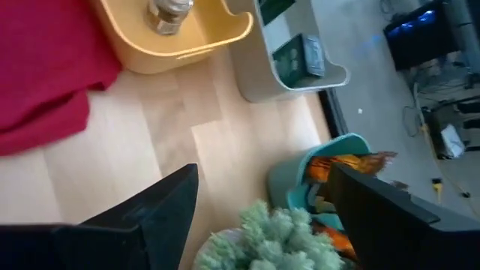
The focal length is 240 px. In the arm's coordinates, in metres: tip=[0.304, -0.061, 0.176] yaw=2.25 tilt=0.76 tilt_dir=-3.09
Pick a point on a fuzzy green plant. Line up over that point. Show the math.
Fuzzy green plant: pixel (270, 238)
Spot straight below the gripper: (166, 185)
Error right in the image ≈ 0.070 m
Error up in the image ≈ -0.046 m
Image right, in the arm's axes = (cos(yaw), sin(yaw)) = (cos(2.25), sin(2.25)) = (-0.628, 0.778)
Image up, in the arm's axes = (-sin(yaw), cos(yaw)) = (-0.778, -0.628)
Move = error right × image right + error up × image up = 0.070 × (-0.628, 0.778) + (-0.046) × (-0.778, -0.628) = (-0.008, 0.083) m
New position = tip + move = (0.304, -0.061) + (-0.008, 0.083) = (0.296, 0.022) m
Length of the move = √((-0.008)² + 0.083²) = 0.083 m
Lined up to begin with (within 0.02 m)? 0.083 ≥ 0.02, so no
